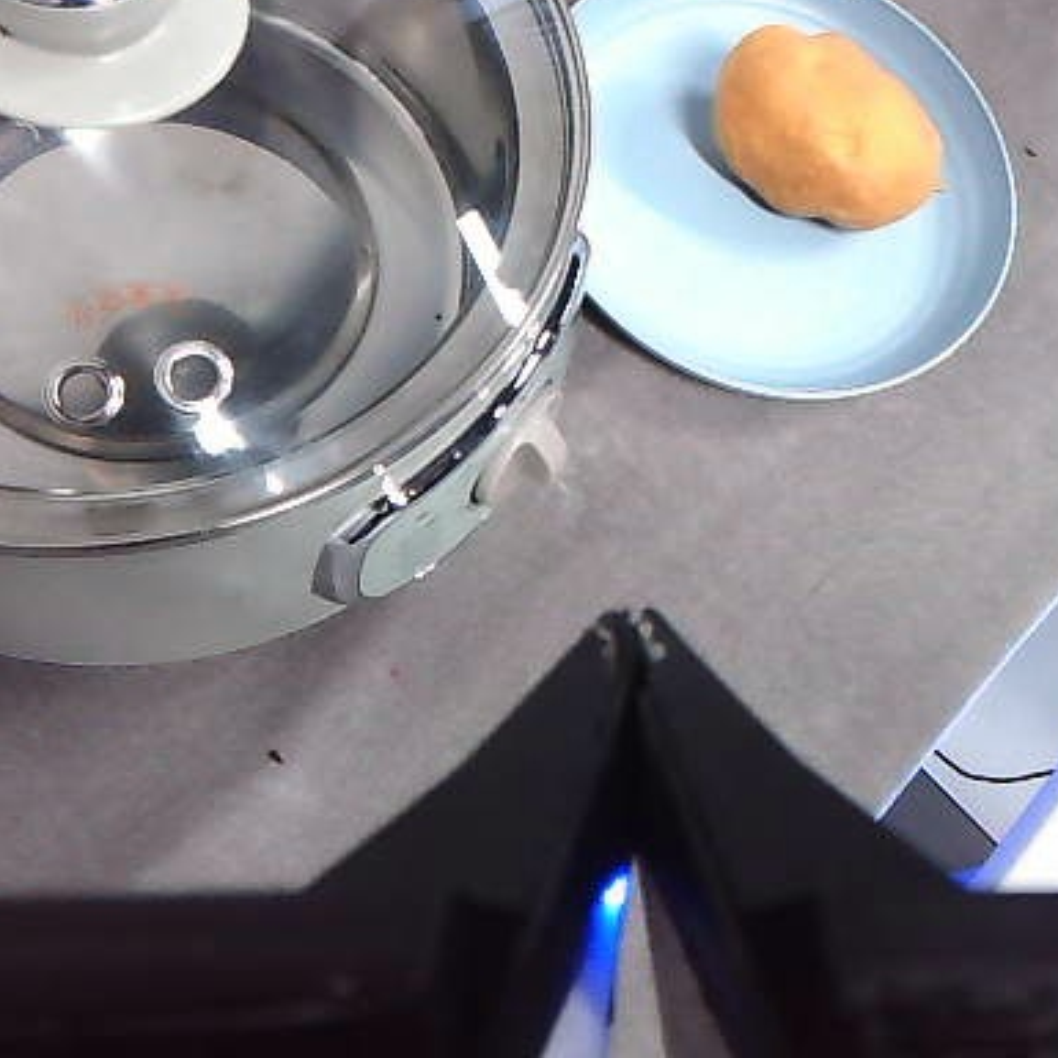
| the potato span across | 67 mm |
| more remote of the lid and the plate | The plate |
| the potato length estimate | 94 mm |
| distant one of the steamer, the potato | The potato |
